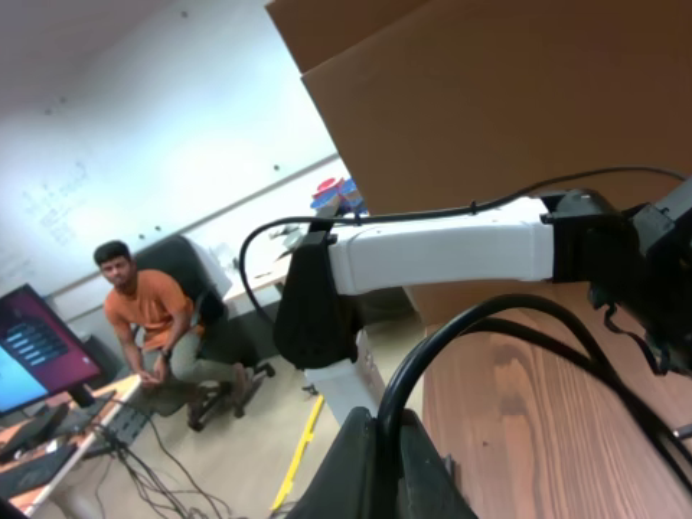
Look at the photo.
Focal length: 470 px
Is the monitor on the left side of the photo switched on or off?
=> The monitor is switched on.
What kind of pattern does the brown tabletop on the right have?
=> The tabletop has a wood-grain pattern.
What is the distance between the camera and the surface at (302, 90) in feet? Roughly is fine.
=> 8
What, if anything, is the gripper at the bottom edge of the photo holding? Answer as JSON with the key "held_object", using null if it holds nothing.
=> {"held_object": null}
